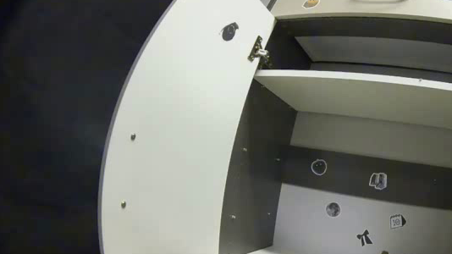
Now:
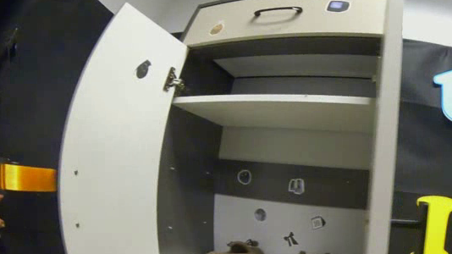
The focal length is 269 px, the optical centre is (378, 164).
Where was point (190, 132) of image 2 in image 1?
[267, 111]
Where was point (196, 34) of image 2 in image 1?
[286, 6]
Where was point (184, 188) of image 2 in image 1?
[252, 173]
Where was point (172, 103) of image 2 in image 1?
[254, 75]
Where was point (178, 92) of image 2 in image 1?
[261, 64]
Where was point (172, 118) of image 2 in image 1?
[252, 91]
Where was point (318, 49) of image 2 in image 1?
[424, 36]
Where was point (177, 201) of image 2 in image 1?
[244, 186]
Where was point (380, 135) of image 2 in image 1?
out of view
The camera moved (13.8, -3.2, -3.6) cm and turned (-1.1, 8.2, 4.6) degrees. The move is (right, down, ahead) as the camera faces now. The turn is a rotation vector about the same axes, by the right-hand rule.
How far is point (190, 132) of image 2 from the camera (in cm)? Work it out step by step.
Match in image 1: (267, 111)
Lens distortion: too large to triangulate
Depth: about 58.1 cm
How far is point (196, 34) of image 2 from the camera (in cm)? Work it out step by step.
Match in image 1: (286, 6)
Lens distortion: too large to triangulate
Depth: about 47.2 cm
